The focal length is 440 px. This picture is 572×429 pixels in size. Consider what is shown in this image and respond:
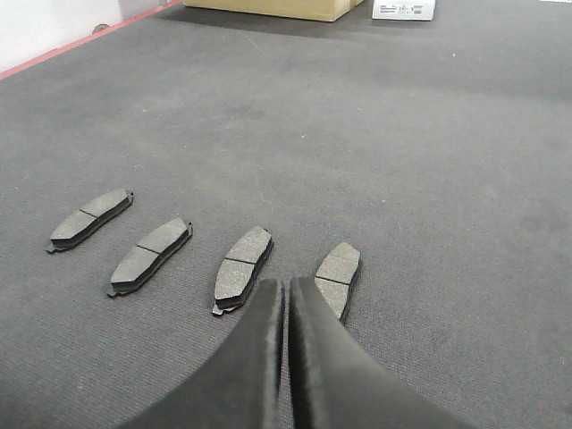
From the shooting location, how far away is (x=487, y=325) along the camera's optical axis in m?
0.376

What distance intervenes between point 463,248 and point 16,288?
44.6 centimetres

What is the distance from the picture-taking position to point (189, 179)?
570mm

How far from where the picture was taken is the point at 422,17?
1050 millimetres

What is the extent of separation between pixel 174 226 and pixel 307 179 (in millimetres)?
177

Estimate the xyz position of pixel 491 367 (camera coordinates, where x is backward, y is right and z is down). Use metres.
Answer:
(-0.346, 0.161, 0.130)

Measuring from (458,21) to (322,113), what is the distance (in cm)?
55.6

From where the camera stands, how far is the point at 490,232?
46.5cm

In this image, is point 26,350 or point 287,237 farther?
point 287,237

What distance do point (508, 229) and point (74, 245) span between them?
462 mm

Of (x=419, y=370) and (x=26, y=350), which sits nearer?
(x=419, y=370)

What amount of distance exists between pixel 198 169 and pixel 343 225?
0.714ft

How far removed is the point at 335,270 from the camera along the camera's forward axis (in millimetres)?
415

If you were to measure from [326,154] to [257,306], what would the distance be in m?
0.507

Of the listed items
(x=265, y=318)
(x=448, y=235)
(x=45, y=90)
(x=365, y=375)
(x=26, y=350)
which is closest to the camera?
(x=365, y=375)

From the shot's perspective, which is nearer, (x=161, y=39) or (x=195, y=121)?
(x=195, y=121)

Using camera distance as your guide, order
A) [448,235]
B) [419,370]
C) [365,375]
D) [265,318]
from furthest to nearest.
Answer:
[448,235] → [419,370] → [265,318] → [365,375]

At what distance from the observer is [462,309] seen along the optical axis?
1.281 ft

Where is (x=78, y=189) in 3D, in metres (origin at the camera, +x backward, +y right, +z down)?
(-0.565, -0.262, -0.014)

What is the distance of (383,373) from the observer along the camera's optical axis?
78mm

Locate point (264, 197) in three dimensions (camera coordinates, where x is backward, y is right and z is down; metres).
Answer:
(-0.534, -0.024, -0.004)

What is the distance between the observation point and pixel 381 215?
19.49 inches

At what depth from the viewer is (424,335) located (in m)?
0.371
